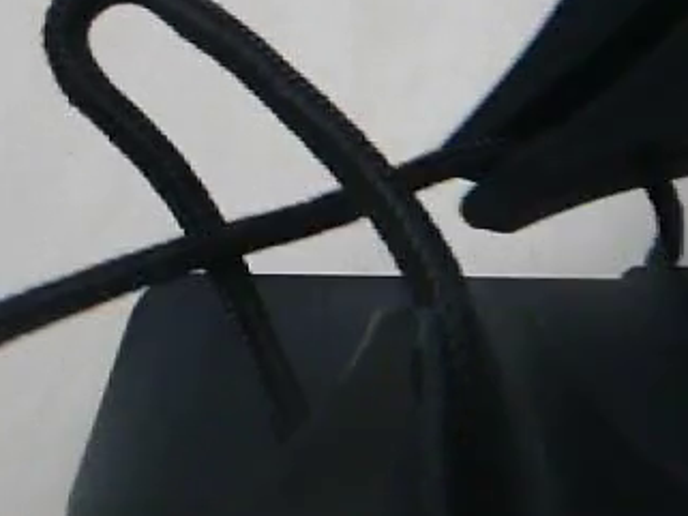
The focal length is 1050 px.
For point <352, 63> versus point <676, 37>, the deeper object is point <352, 63>.
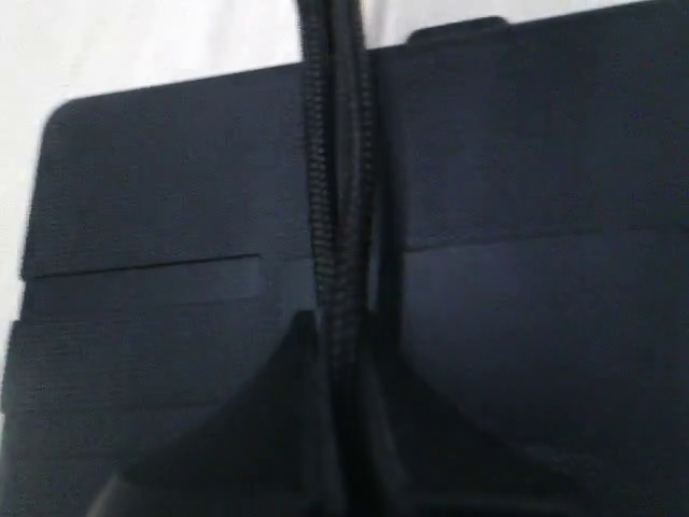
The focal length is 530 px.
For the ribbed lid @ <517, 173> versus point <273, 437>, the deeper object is the ribbed lid @ <517, 173>.
